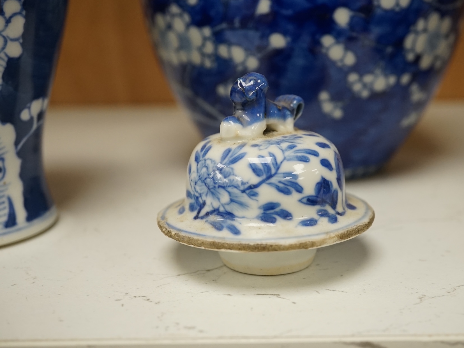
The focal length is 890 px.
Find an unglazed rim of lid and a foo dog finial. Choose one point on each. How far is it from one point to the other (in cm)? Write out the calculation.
Unglazed rim of lid: at (263, 244), depth ~ 40.1 cm
Foo dog finial: at (258, 110), depth ~ 43.9 cm
Difference across the image ~ 6.3 cm
Depth difference = 43.9 - 40.1 = 3.8 cm
Distance = sqrt(difference across the image**2 + depth difference**2) = sqrt(6.3**2 + 3.8**2) = 7.4 cm
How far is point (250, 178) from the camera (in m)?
0.418
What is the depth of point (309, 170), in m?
0.425
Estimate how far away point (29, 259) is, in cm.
47.2
